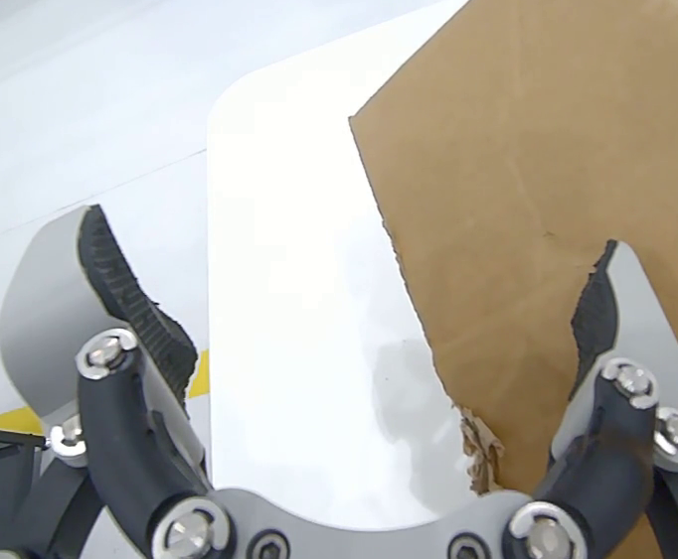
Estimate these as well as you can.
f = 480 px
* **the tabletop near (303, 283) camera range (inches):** 12.1
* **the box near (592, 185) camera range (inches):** 5.1
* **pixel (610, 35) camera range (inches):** 5.0
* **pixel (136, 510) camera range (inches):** 2.7
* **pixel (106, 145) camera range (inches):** 59.6
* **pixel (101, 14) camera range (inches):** 73.8
